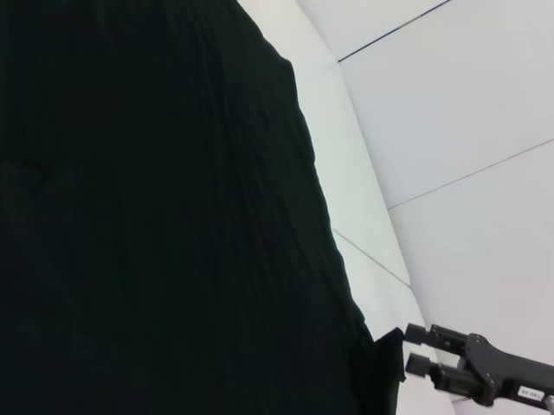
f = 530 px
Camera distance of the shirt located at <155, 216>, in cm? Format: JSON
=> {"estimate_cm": 34.5}
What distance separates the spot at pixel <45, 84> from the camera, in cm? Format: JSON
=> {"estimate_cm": 30.3}
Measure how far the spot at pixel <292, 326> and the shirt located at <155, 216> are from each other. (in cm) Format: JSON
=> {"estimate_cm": 17.4}
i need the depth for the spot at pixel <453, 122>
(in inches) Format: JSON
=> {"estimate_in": 40.7}
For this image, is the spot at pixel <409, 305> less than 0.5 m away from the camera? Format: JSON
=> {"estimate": false}
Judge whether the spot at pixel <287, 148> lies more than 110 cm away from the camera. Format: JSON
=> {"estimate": false}
